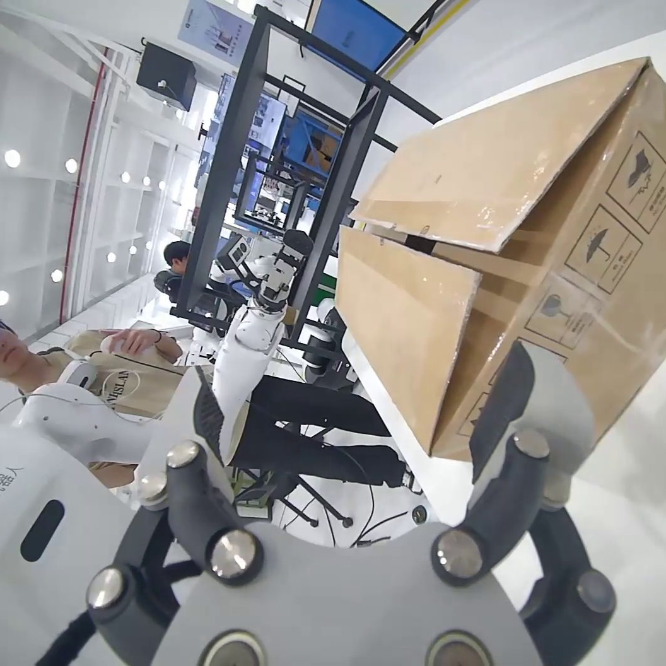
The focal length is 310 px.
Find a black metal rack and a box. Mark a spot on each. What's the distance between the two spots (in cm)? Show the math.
Black metal rack: pixel (252, 77), depth ≈ 74.6 cm
Box: pixel (571, 218), depth ≈ 15.3 cm
Gap across the image ≈ 72.9 cm
Depth gap = 74.6 - 15.3 = 59.3 cm
Distance = √(gap across the image² + depth gap²) = √(72.9² + 59.3²) = 94.0 cm
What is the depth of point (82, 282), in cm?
451.9
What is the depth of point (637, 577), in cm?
20.1
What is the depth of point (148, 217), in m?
5.002
